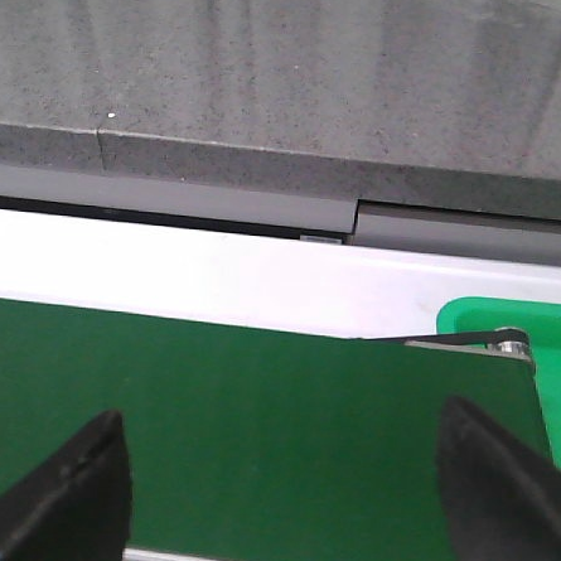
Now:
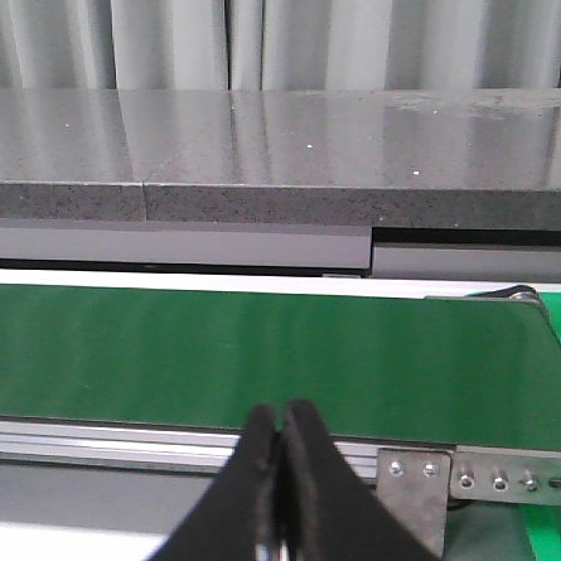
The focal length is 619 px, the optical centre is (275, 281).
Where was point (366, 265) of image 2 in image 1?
[348, 229]
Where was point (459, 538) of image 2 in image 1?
out of view
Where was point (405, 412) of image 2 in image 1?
[371, 539]
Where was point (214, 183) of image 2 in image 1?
[182, 136]
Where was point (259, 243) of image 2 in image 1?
[232, 201]
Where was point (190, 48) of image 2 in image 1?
out of view
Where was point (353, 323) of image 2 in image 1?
[326, 381]
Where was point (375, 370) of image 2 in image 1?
[344, 464]
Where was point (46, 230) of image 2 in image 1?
out of view
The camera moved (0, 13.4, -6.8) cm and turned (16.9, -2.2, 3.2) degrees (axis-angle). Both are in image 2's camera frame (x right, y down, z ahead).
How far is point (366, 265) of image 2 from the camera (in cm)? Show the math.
Match in image 1: (348, 229)
Lens distortion: small
With the camera's turn undone = (348, 229) rotated by (-16.9, 2.2, -3.2) degrees = (376, 409)
Shift in y = 409 - 265 = 144 px
Pixels from centre = 409 - 281 = 128 px
Depth = (focal length · move down - pixels from centre · move ahead) / shift = (619 · 13.4 - 128 · (-6.8)) / 144 = (8294.6 - (-870.4)) / 144 = 9165 / 144 = 63.6 cm
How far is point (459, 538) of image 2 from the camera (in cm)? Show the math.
Match in image 1: out of view, so can't triangulate
Depth ≈ 33.1 cm
